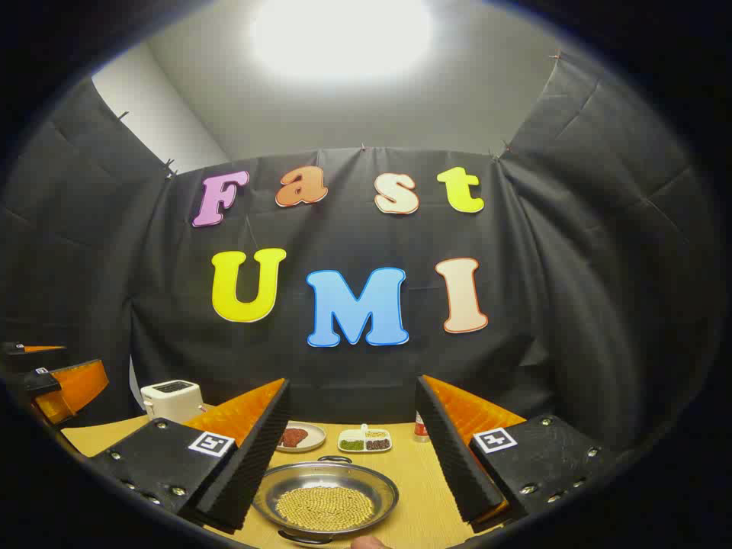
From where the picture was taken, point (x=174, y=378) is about 70.0 cm away.
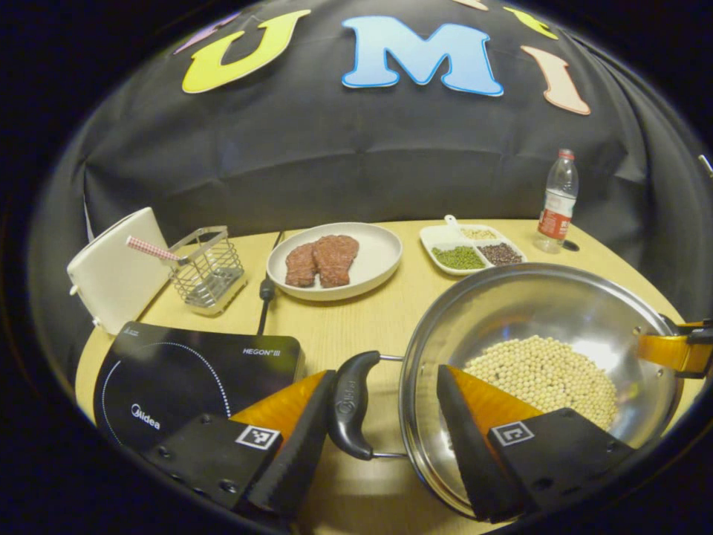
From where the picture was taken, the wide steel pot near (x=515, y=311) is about 18.9 cm away.
